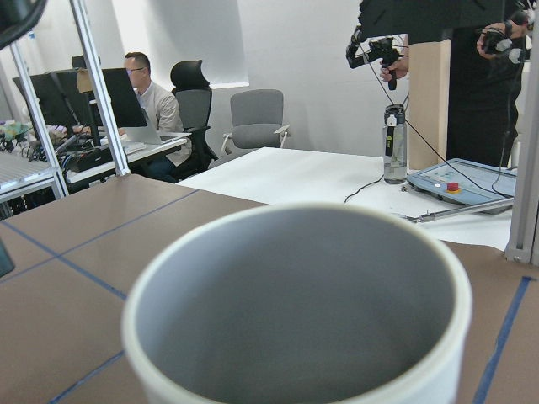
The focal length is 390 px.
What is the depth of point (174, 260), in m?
0.119
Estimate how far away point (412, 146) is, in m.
1.273
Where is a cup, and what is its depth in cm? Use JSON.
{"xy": [312, 302], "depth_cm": 14.8}
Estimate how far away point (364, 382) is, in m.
0.144
